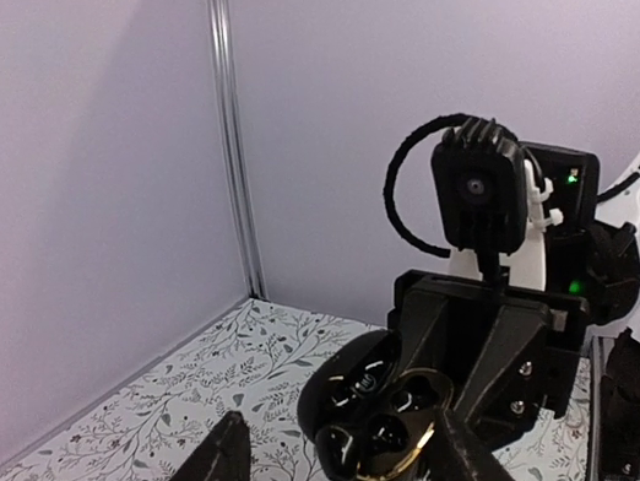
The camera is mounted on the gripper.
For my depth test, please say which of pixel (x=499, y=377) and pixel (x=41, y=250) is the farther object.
That's pixel (x=41, y=250).
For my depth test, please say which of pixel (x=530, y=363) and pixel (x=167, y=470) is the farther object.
That's pixel (x=167, y=470).
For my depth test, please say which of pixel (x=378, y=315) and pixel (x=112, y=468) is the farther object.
That's pixel (x=378, y=315).
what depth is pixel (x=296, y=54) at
About 28.9 inches from the camera.
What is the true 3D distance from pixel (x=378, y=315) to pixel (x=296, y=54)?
My estimate is 21.4 inches.
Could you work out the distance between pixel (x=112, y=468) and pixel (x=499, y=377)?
I get 22.0 inches.
